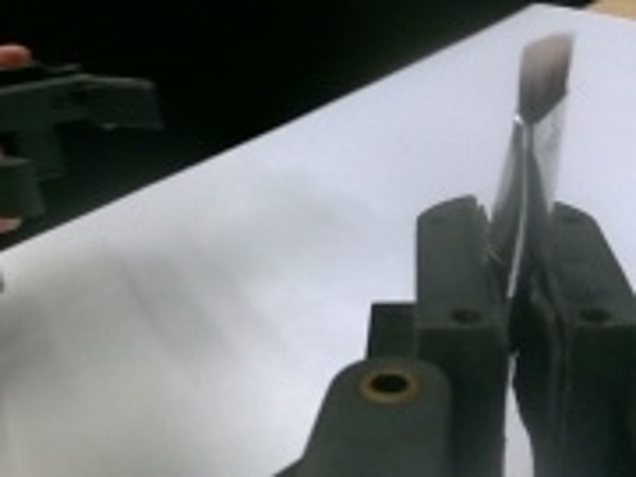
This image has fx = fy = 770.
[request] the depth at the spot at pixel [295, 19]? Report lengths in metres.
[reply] 1.112 metres
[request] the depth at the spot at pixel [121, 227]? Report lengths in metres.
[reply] 0.549 metres
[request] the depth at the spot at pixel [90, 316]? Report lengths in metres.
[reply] 0.461 metres
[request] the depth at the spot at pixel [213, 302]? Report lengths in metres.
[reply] 0.426 metres
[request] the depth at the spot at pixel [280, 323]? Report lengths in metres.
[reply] 0.387 metres
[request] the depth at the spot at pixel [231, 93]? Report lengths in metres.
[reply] 1.132 metres
